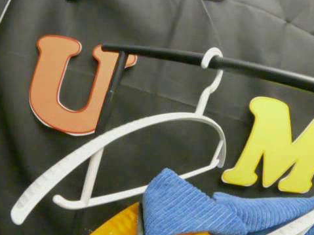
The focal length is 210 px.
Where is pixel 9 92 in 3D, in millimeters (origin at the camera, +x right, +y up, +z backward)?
(-436, 82, -506)

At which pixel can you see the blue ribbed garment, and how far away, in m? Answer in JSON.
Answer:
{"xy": [202, 209], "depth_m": 0.109}

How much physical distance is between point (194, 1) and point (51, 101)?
0.51 meters

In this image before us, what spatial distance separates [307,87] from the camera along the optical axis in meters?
0.15

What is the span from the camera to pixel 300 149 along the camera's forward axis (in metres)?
0.49

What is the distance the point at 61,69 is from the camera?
20.07 inches

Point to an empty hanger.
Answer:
(123, 149)

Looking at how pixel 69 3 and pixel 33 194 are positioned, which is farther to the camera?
pixel 69 3

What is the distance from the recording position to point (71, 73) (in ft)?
1.70

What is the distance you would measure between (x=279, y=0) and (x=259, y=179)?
24.64 inches

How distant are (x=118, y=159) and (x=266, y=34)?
565mm

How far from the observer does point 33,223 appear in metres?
0.58

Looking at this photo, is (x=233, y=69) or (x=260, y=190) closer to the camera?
(x=233, y=69)

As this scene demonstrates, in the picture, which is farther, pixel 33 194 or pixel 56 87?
pixel 56 87

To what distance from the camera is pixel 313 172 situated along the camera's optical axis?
0.50 meters

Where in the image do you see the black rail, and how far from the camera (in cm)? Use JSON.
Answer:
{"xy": [287, 78], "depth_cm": 16.7}

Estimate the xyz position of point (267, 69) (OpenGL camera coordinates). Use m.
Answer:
(0.108, 0.052, -0.178)

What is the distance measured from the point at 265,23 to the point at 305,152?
1.444 feet

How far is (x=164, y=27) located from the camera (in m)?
0.51

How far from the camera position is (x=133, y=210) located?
12.2cm
